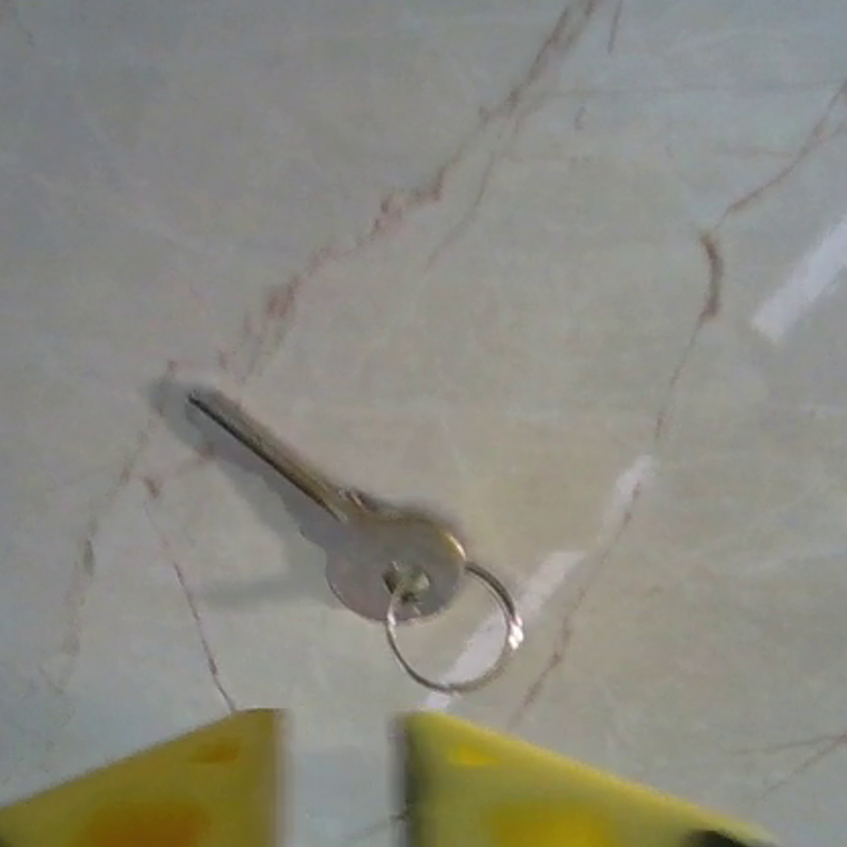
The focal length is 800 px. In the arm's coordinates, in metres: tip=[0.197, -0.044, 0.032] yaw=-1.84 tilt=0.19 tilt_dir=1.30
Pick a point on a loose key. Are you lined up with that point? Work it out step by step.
Loose key: pixel (370, 539)
Where the gripper would land: (373, 620)
Offset right in the picture ≈ 0.000 m
Offset up in the picture ≈ 0.014 m
Picture right, in the arm's axes = (cos(yaw), sin(yaw)) = (cos(-1.84), sin(-1.84)) = (-0.266, -0.964)
Picture up, in the arm's axes = (-sin(yaw), cos(yaw)) = (0.964, -0.266)
Move = offset right × picture right + offset up × picture up = 0.000 × (-0.266, -0.964) + 0.014 × (0.964, -0.266) = (0.013, -0.004) m
New position = tip + move = (0.197, -0.044) + (0.013, -0.004) = (0.210, -0.048) m
Distance to move = √(0.013² + (-0.004)²) = 0.014 m
Lined up (within 0.02 m)? 0.014 < 0.02, so yes
